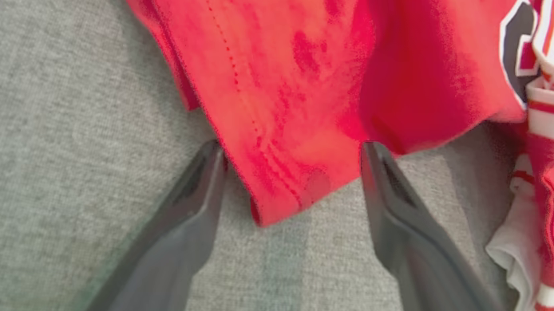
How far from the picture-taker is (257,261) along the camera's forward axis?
0.352ft

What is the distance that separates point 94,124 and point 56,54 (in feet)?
0.07

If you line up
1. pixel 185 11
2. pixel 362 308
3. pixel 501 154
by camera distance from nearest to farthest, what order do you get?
pixel 185 11
pixel 362 308
pixel 501 154

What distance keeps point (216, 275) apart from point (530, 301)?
0.13 meters

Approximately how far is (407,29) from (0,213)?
0.376 ft

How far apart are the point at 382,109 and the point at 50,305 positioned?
106 millimetres

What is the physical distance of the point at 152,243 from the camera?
0.244 ft

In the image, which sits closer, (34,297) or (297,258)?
(34,297)

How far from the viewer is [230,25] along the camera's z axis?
10.4 centimetres

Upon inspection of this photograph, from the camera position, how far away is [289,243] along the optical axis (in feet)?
0.37

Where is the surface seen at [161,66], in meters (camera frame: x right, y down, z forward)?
(-0.032, -0.025, 0.107)

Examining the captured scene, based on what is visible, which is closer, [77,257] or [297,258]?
[77,257]

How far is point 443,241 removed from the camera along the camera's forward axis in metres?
0.07

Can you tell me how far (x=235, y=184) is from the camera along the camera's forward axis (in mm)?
110

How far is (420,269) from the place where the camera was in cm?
7.3

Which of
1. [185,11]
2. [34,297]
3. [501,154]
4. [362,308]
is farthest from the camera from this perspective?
[501,154]

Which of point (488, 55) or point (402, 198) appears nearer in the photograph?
point (402, 198)

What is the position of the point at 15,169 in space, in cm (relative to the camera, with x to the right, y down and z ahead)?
(-5.6, 0.3, 8.3)

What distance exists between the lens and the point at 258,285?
0.11 m

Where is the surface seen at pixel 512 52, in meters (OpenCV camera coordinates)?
(0.083, -0.036, 0.134)

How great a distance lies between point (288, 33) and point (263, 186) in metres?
0.04

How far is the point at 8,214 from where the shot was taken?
8.0 cm

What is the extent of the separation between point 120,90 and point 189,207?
0.04 metres
